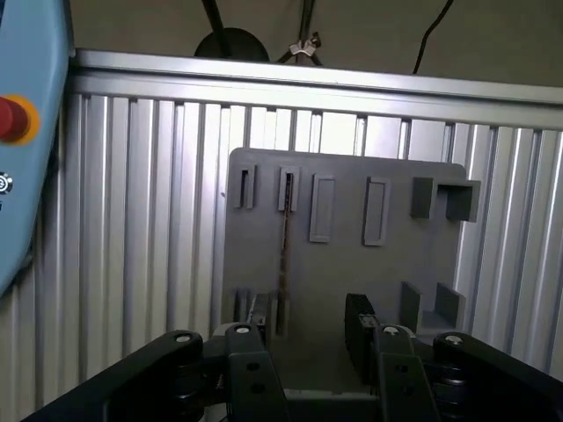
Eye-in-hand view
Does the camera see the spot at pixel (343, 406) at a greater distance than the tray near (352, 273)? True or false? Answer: false
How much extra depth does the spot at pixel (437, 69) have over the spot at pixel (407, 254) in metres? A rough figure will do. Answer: 0.74 m
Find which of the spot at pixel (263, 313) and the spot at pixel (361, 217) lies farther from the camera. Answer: the spot at pixel (361, 217)
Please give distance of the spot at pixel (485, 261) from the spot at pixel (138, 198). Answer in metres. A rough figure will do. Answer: 0.32 m
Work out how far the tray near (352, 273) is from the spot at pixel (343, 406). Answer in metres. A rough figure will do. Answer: 0.23 m
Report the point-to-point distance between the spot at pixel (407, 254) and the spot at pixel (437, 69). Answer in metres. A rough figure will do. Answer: 0.95 m
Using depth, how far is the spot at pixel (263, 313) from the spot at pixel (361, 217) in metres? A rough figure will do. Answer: 0.19 m
